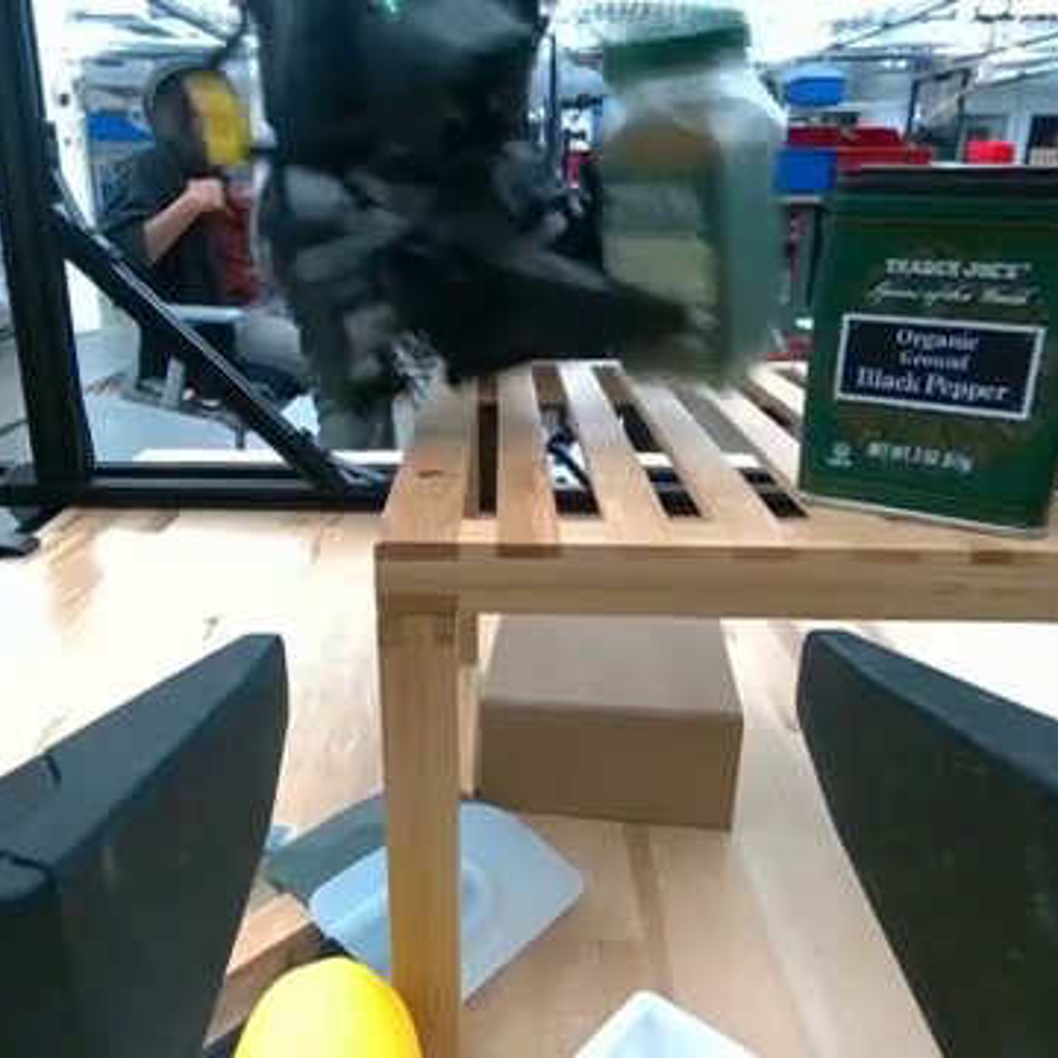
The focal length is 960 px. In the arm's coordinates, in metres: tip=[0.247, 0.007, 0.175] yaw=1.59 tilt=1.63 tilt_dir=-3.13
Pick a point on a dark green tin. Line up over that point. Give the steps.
Dark green tin: pixel (962, 254)
Spot straight below the gripper: below the image
Gap right in the image ≈ 0.103 m
Gap up in the image ≈ 0.124 m
Image right, in the arm's axes = (cos(yaw), sin(yaw)) = (cos(1.59), sin(1.59)) = (-0.019, 1.000)
Image up, in the arm's axes = (-sin(yaw), cos(yaw)) = (-1.000, -0.019)
Move = gap right · image right + gap up · image up = 0.103 · (-0.019, 1.000) + 0.124 · (-1.000, -0.019) = (-0.126, 0.101) m
Goal = tip + move = (0.247, 0.007) + (-0.126, 0.101) = (0.121, 0.108) m
Distance to move = √((-0.126)² + 0.101²) = 0.161 m
Lined up before the move (within 0.02 m)? 0.161 ≥ 0.02, so no
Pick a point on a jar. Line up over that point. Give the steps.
Jar: pixel (692, 230)
Spot straight below the gripper: below the image
Gap right in the image ≈ 0.054 m
Gap up in the image ≈ 0.175 m
Image right, in the arm's axes = (cos(yaw), sin(yaw)) = (cos(1.59), sin(1.59)) = (-0.019, 1.000)
Image up, in the arm's axes = (-sin(yaw), cos(yaw)) = (-1.000, -0.019)
Move = gap right · image right + gap up · image up = 0.054 · (-0.019, 1.000) + 0.175 · (-1.000, -0.019) = (-0.176, 0.051) m
Goal = tip + move = (0.247, 0.007) + (-0.176, 0.051) = (0.071, 0.058) m
Distance to move = √((-0.176)² + 0.051²) = 0.183 m
Lined up before the move (within 0.02 m)? 0.183 ≥ 0.02, so no
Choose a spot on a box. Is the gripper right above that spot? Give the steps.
Box: pixel (609, 689)
Spot straight below the gripper: below the image
Gap right in the image ≈ 0.055 m
Gap up in the image ≈ 0.253 m
Image right, in the arm's axes = (cos(yaw), sin(yaw)) = (cos(1.59), sin(1.59)) = (-0.019, 1.000)
Image up, in the arm's axes = (-sin(yaw), cos(yaw)) = (-1.000, -0.019)
Move = gap right · image right + gap up · image up = 0.055 · (-0.019, 1.000) + 0.253 · (-1.000, -0.019) = (-0.254, 0.050) m
Goal = tip + move = (0.247, 0.007) + (-0.254, 0.050) = (-0.007, 0.057) m
Distance to move = √((-0.254)² + 0.050²) = 0.259 m
Lined up (within 0.02 m)? 0.259 ≥ 0.02, so no
